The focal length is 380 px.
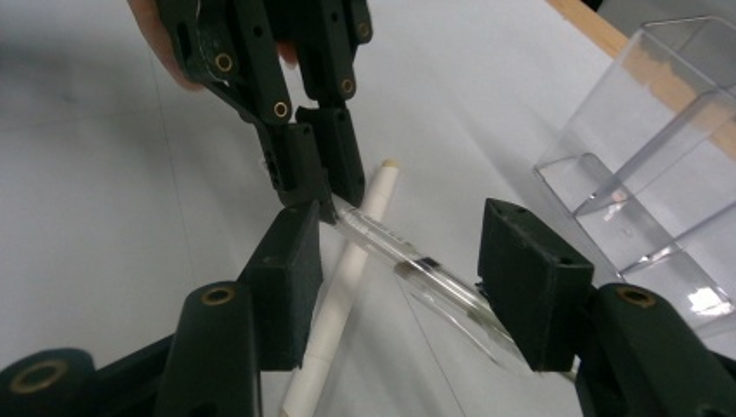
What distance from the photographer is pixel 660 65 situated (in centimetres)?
16.7

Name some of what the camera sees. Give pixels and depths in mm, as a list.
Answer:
- pen [408, 264]: 138 mm

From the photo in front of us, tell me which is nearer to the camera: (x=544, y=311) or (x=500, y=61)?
(x=544, y=311)

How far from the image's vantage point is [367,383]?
0.162 meters

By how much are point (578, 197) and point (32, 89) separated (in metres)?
0.333

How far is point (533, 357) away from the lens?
0.077 m

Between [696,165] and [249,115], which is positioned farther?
[696,165]

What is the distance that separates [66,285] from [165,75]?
14.7cm

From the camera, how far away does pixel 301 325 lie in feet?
0.251

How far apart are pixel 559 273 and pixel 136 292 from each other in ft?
0.569

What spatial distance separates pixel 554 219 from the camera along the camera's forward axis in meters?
0.230

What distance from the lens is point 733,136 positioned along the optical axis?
0.490 feet

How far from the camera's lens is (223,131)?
0.230 m

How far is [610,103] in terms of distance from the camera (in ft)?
0.632

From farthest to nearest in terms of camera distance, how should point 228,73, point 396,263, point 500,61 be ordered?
point 500,61 → point 396,263 → point 228,73

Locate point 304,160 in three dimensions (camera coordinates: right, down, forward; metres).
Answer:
(-0.022, -0.016, 0.131)

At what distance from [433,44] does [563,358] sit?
0.300m

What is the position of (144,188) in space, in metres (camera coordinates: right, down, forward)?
(-0.118, -0.010, 0.199)
